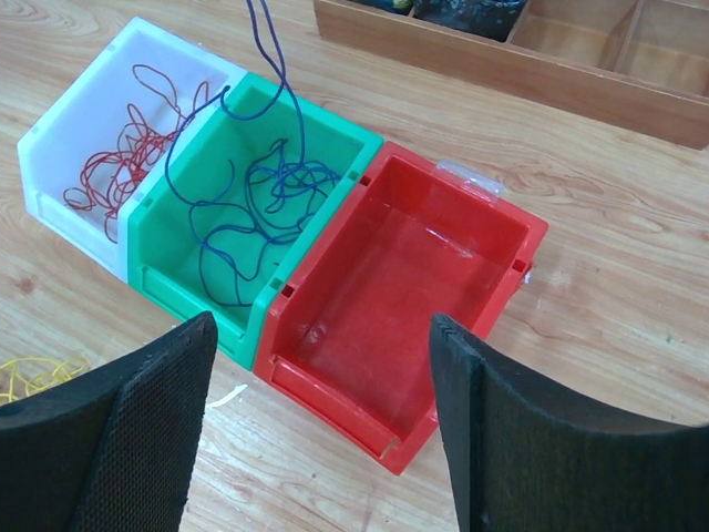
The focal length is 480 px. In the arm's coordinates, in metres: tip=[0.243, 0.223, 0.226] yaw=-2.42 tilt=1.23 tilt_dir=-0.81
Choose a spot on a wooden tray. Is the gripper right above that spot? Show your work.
Wooden tray: pixel (541, 89)
Going straight down, the gripper lands at: (365, 394)
Gap right in the image ≈ 0.152 m
Gap up in the image ≈ 0.242 m
Image right, in the arm's axes = (cos(yaw), sin(yaw)) = (cos(-2.42), sin(-2.42)) = (-0.751, -0.661)
Image up, in the arm's axes = (-sin(yaw), cos(yaw)) = (0.661, -0.751)
Move = gap right × image right + gap up × image up = 0.152 × (-0.751, -0.661) + 0.242 × (0.661, -0.751) = (0.046, -0.282) m
New position = tip + move = (0.243, 0.223) + (0.046, -0.282) = (0.289, -0.059) m
Distance to move = √(0.046² + (-0.282)²) = 0.286 m
Lined up (within 0.02 m)? 0.286 ≥ 0.02, so no
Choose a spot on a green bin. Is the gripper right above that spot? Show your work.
Green bin: pixel (317, 113)
Going straight down, the gripper lands at: (365, 394)
Gap right in the image ≈ -0.026 m
Gap up in the image ≈ 0.184 m
Image right, in the arm's axes = (cos(yaw), sin(yaw)) = (cos(-2.42), sin(-2.42)) = (-0.751, -0.661)
Image up, in the arm's axes = (-sin(yaw), cos(yaw)) = (0.661, -0.751)
Move = gap right × image right + gap up × image up = -0.026 × (-0.751, -0.661) + 0.184 × (0.661, -0.751) = (0.141, -0.121) m
New position = tip + move = (0.243, 0.223) + (0.141, -0.121) = (0.384, 0.102) m
Distance to move = √(0.141² + (-0.121)²) = 0.186 m
Lined up (within 0.02 m)? 0.186 ≥ 0.02, so no
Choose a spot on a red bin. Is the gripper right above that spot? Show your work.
Red bin: pixel (386, 287)
Going straight down, the gripper lands at: (365, 394)
Gap right in the image ≈ 0.018 m
Gap up in the image ≈ 0.079 m
Image right, in the arm's axes = (cos(yaw), sin(yaw)) = (cos(-2.42), sin(-2.42)) = (-0.751, -0.661)
Image up, in the arm's axes = (-sin(yaw), cos(yaw)) = (0.661, -0.751)
Move = gap right × image right + gap up × image up = 0.018 × (-0.751, -0.661) + 0.079 × (0.661, -0.751) = (0.039, -0.071) m
New position = tip + move = (0.243, 0.223) + (0.039, -0.071) = (0.282, 0.152) m
Distance to move = √(0.039² + (-0.071)²) = 0.081 m
Lined up (within 0.02 m)? 0.081 ≥ 0.02, so no
